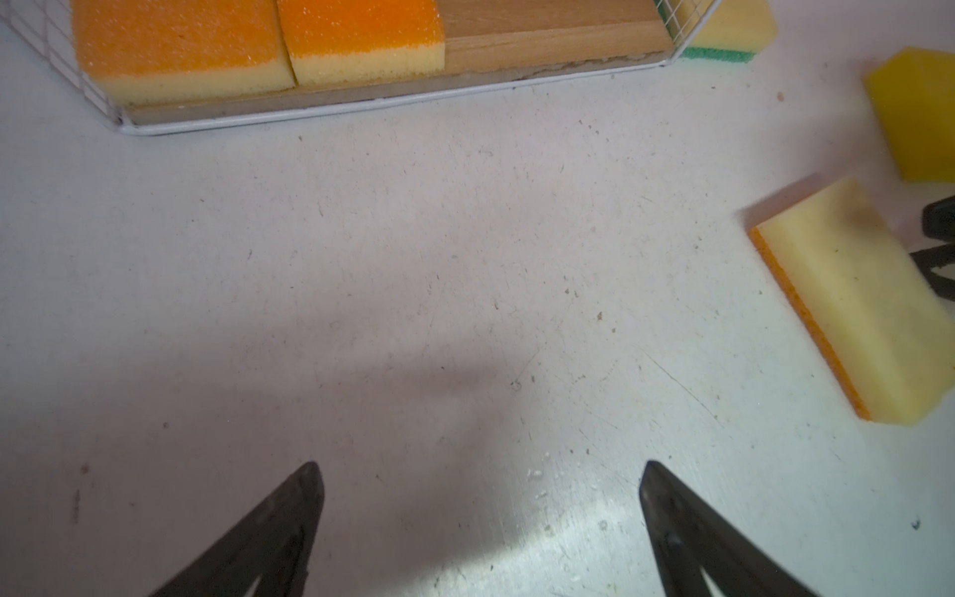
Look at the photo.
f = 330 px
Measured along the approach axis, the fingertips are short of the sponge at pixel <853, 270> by 4.1 in.
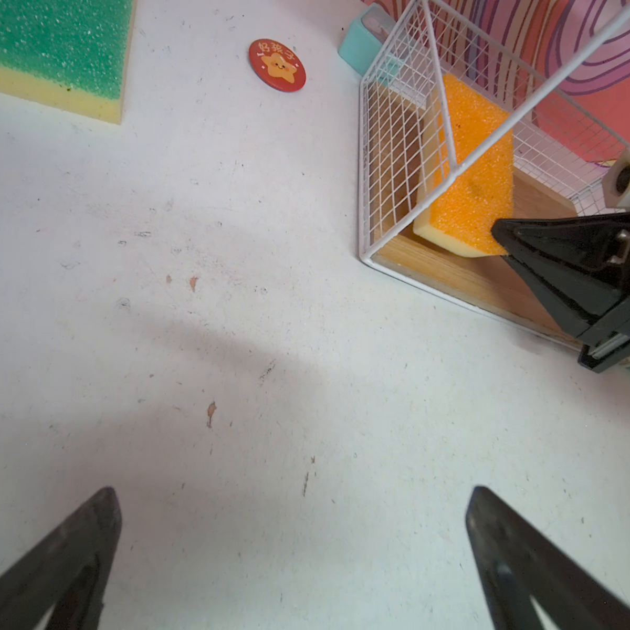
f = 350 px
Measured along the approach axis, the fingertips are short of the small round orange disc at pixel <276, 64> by 10.8 in.
